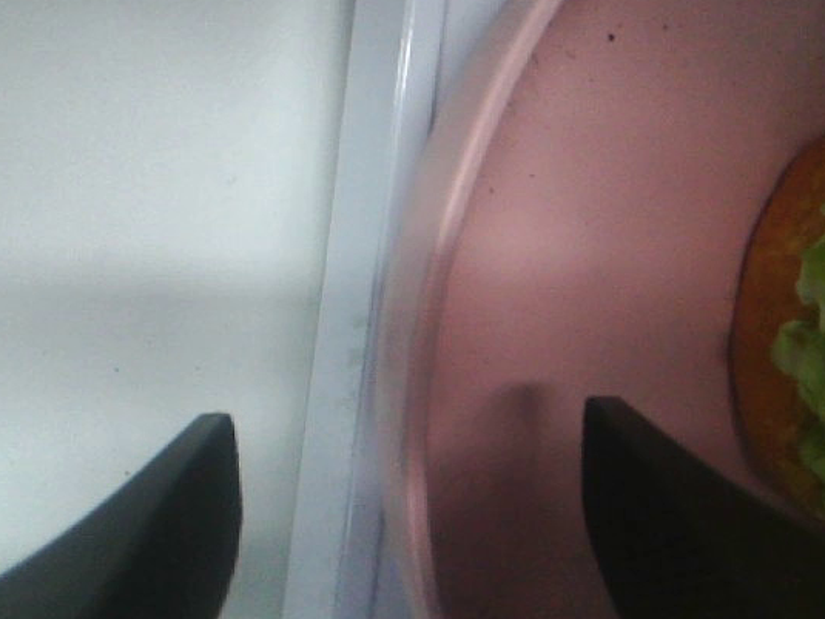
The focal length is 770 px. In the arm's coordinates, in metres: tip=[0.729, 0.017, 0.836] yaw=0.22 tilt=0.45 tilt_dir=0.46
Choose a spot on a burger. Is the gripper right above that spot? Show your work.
Burger: pixel (819, 317)
Spot straight below the gripper: (413, 494)
Gap right in the image ≈ 0.078 m
Gap up in the image ≈ 0.022 m
Image right, in the arm's axes = (cos(yaw), sin(yaw)) = (cos(0.22), sin(0.22)) = (0.976, 0.218)
Image up, in the arm's axes = (-sin(yaw), cos(yaw)) = (-0.218, 0.976)
Move = gap right · image right + gap up · image up = 0.078 · (0.976, 0.218) + 0.022 · (-0.218, 0.976) = (0.071, 0.038) m
Goal = tip + move = (0.729, 0.017) + (0.071, 0.038) = (0.800, 0.055) m
Length of the move = √(0.071² + 0.038²) = 0.081 m
Lined up (within 0.02 m)? 0.081 ≥ 0.02, so no
